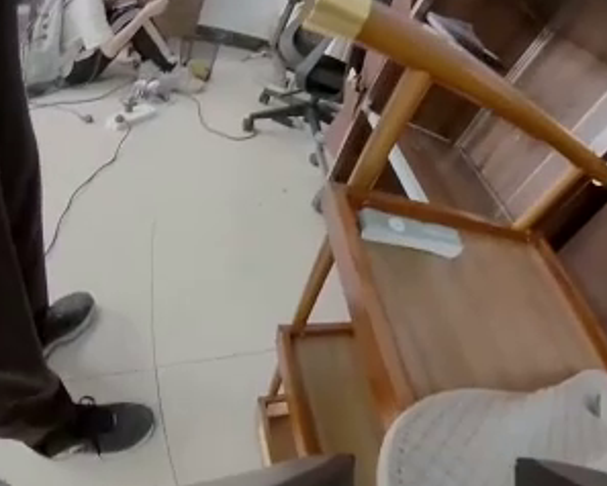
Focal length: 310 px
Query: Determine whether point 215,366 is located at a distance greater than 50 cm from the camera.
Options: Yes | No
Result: Yes
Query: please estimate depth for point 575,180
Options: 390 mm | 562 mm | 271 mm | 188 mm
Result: 271 mm
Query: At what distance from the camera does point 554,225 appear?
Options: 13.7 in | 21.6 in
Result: 13.7 in
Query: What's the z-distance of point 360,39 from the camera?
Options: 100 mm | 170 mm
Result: 170 mm
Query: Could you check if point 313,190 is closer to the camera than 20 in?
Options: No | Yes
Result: No
